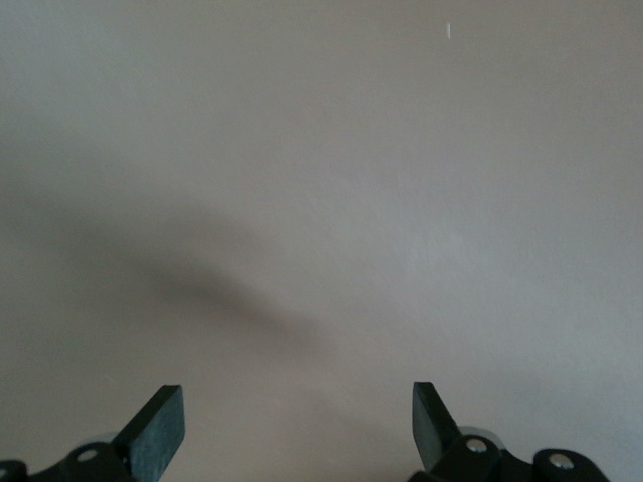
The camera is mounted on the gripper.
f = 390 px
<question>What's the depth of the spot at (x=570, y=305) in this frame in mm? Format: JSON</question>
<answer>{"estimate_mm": 316}</answer>
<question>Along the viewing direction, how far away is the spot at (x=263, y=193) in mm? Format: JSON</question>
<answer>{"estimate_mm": 279}</answer>
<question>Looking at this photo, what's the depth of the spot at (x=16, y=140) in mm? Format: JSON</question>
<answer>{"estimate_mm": 256}</answer>
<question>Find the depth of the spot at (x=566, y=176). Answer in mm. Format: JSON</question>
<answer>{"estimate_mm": 307}</answer>
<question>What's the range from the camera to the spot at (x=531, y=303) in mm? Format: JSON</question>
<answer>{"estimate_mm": 312}</answer>
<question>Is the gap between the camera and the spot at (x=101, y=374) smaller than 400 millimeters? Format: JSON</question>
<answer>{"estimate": true}</answer>
